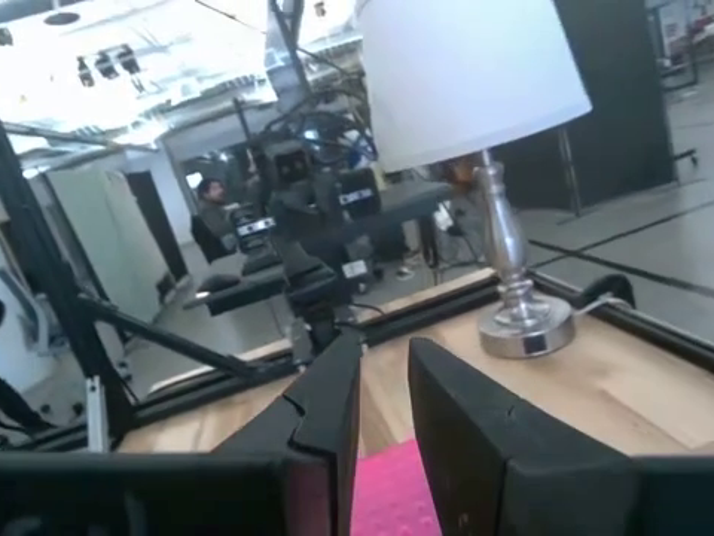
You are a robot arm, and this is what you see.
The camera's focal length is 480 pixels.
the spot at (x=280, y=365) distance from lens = 81.1 cm
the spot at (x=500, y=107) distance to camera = 50.9 cm
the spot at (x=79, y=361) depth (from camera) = 73.4 cm
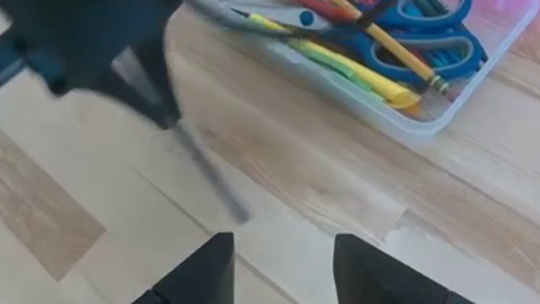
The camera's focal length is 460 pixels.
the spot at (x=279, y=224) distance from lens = 29.2 cm
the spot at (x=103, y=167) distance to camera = 32.5 cm
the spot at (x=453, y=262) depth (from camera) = 27.1 cm
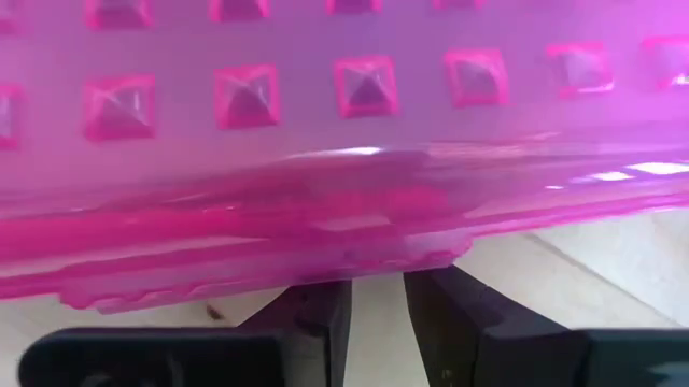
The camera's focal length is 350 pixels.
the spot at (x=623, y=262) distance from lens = 12.2 cm
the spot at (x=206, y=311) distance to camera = 10.7 cm
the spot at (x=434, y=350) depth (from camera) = 8.1 cm
